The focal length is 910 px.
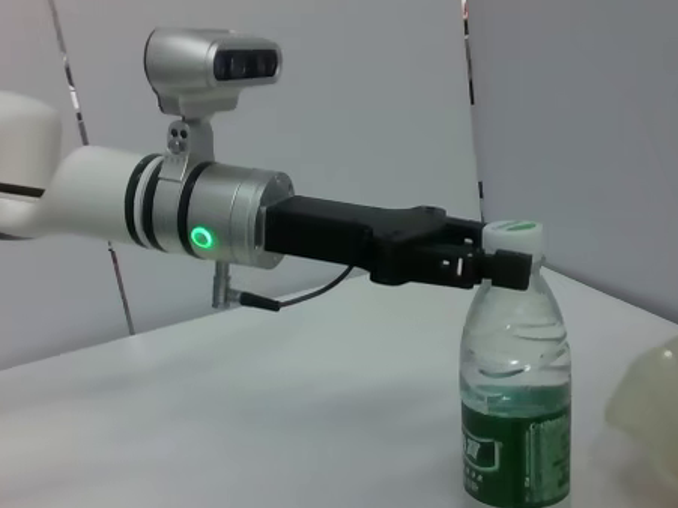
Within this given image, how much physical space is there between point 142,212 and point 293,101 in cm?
40.8

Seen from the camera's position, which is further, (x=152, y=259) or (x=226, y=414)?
(x=152, y=259)

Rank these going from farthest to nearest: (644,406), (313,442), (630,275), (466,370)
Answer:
(630,275)
(313,442)
(644,406)
(466,370)

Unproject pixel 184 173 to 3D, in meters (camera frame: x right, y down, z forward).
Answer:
(-0.088, -0.046, 0.524)

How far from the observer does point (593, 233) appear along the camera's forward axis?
853mm

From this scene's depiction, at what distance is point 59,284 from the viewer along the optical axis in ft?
2.874

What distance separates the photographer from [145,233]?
0.537 m

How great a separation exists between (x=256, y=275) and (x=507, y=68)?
0.331m

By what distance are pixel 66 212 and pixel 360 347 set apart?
0.332 metres

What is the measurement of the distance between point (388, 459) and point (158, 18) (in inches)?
18.22

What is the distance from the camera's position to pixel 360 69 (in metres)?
0.928

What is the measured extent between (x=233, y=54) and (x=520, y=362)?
0.748 ft

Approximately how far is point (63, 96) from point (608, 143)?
485mm

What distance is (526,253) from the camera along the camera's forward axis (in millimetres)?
457

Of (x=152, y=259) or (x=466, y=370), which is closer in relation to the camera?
(x=466, y=370)

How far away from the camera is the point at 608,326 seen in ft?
2.550

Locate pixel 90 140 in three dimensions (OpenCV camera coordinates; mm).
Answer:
(-228, -104, 850)

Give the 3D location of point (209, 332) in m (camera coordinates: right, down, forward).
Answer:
(-0.126, 0.077, 0.885)

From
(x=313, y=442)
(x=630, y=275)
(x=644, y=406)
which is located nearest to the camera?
(x=644, y=406)

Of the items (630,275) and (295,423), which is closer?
(295,423)

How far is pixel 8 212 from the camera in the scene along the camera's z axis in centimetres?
54.7

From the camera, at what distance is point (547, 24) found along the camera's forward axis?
0.836 m

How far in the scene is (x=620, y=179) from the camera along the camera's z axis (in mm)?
797
